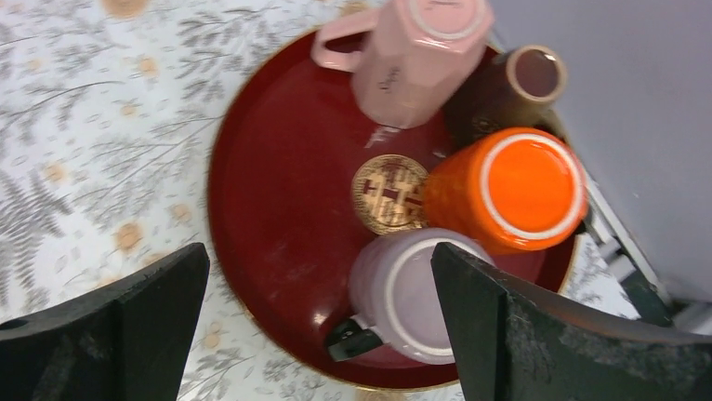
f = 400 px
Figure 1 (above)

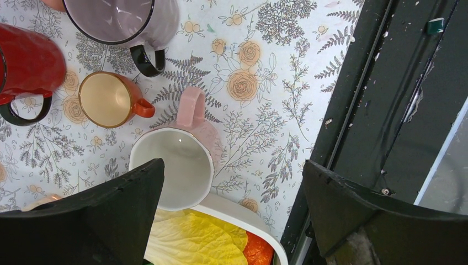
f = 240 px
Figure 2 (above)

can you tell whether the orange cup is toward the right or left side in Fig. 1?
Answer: right
